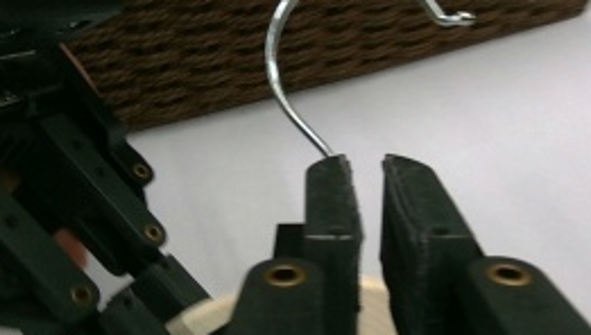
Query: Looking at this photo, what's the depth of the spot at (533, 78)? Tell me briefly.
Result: 31.4 cm or so.
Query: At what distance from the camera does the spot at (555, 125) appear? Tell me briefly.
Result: Maybe 28.8 cm.
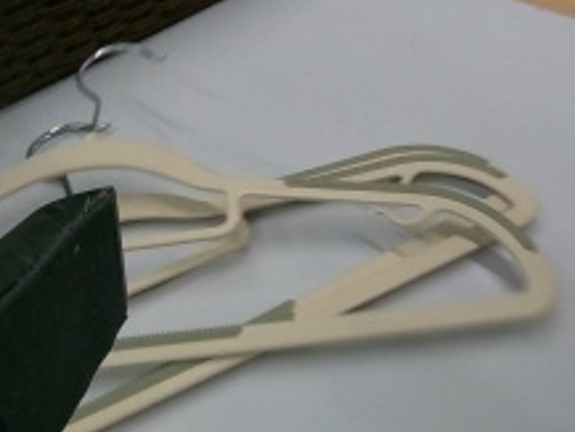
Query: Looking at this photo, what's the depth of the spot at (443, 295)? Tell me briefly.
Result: 26.0 cm or so.
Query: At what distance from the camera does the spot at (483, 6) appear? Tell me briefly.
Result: Maybe 42.8 cm.
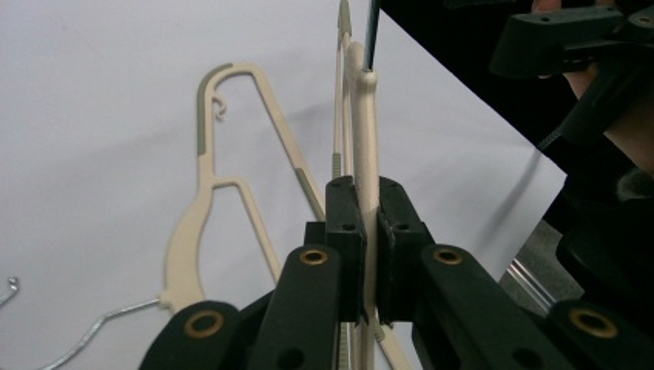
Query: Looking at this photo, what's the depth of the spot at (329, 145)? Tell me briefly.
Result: 32.1 cm or so.
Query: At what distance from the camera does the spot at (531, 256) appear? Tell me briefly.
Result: Maybe 134.1 cm.
